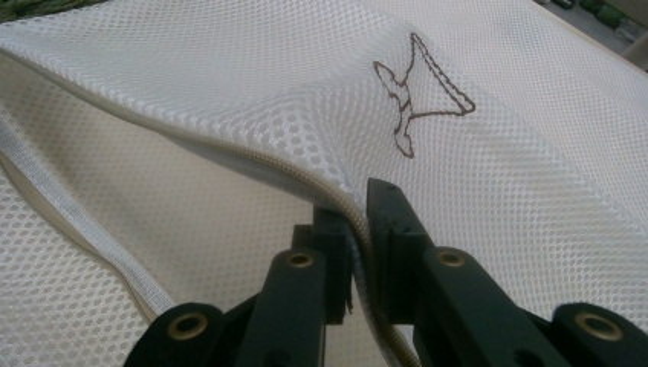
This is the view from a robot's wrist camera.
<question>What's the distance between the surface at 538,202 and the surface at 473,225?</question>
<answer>approx. 5.3cm</answer>
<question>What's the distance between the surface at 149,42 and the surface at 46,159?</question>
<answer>approx. 9.1cm</answer>
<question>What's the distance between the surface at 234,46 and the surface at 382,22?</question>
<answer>approx. 10.3cm</answer>
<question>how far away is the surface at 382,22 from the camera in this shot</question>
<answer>approx. 23.1cm</answer>
